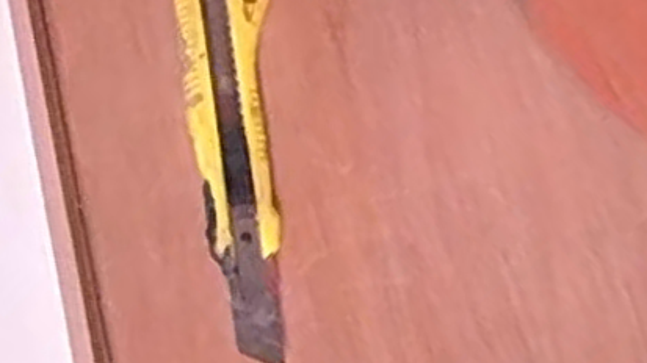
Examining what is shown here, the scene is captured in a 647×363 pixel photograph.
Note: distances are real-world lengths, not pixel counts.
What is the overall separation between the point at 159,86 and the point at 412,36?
0.372ft

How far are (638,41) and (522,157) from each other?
0.132 metres

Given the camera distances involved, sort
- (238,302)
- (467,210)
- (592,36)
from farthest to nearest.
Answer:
(467,210) → (238,302) → (592,36)

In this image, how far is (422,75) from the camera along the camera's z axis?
1.493ft

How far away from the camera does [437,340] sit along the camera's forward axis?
427 millimetres

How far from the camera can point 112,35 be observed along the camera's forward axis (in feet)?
1.482

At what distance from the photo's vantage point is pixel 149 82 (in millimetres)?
447

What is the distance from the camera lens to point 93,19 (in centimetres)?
45.3

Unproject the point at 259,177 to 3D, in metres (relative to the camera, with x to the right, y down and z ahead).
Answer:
(-0.026, -0.002, 0.418)

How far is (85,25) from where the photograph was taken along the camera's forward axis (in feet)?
1.484

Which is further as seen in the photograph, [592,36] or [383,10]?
[383,10]

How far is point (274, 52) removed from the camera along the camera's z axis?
0.454 meters

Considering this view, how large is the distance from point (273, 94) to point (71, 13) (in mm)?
98

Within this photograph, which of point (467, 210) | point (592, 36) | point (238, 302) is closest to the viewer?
point (592, 36)

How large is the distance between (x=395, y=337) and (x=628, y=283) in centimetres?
9.8

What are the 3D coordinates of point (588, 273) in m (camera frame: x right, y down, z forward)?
(0.108, 0.037, 0.440)

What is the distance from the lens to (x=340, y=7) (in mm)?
459

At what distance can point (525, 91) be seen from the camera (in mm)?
457

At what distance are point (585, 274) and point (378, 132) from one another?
10.3 cm

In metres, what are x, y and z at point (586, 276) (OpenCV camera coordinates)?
(0.107, 0.039, 0.439)

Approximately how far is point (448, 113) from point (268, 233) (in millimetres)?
100

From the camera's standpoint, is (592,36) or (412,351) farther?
(412,351)

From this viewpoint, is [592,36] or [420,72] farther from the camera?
[420,72]
